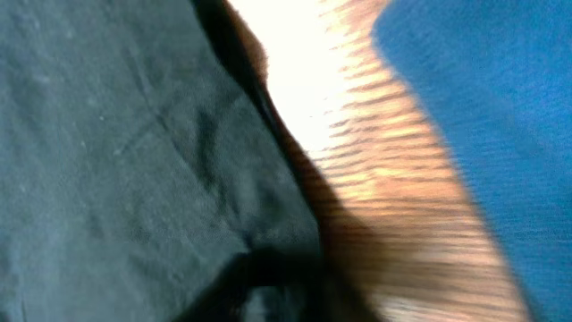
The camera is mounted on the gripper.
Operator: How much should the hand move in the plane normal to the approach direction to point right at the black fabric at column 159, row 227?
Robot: Left 46 mm / up 3 mm.
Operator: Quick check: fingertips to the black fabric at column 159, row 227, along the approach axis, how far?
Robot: Roughly 16 mm.
